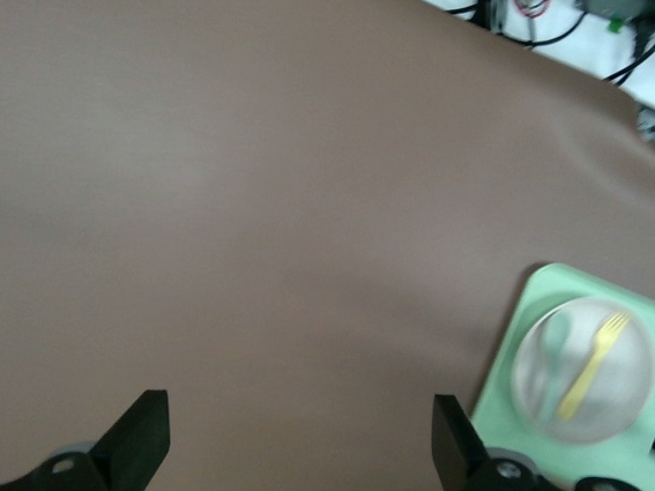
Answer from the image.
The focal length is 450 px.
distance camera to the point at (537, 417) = 58.4 cm
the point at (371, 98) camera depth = 54.8 cm
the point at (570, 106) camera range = 57.6 cm
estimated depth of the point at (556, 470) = 59.8 cm
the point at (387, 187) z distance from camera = 55.7 cm
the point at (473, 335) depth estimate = 58.0 cm
